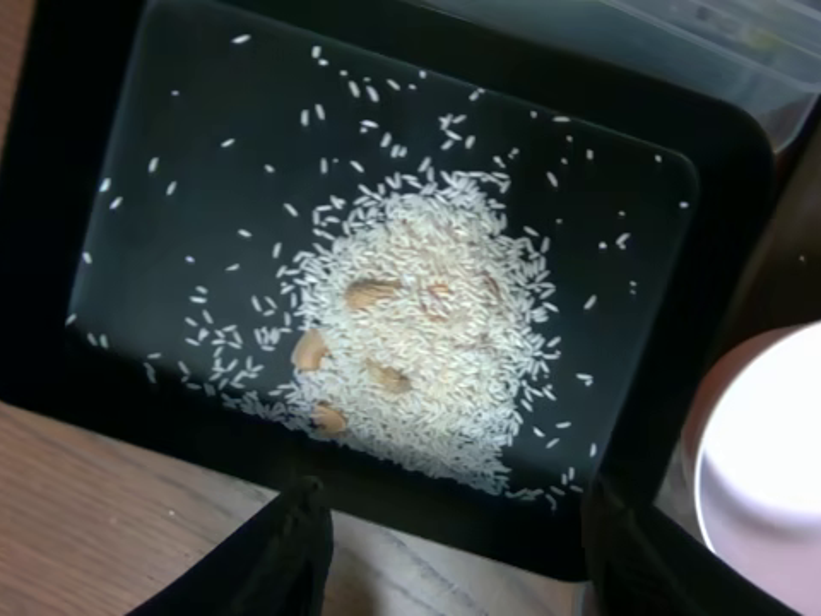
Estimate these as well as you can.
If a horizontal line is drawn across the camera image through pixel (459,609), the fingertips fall above it.
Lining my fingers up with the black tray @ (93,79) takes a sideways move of 14.5 centimeters left.
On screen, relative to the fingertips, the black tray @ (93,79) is higher.
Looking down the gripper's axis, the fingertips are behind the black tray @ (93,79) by 16.9 centimeters.
